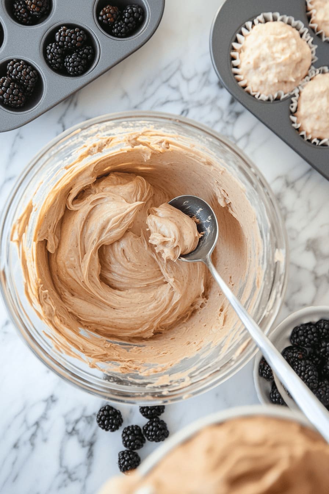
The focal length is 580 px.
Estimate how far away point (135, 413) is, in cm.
50.0
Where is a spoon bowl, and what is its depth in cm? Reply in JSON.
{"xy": [201, 225], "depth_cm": 47.5}
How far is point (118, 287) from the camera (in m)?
0.48
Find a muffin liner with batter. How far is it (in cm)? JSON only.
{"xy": [241, 41], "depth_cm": 48.9}
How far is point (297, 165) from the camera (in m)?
0.50
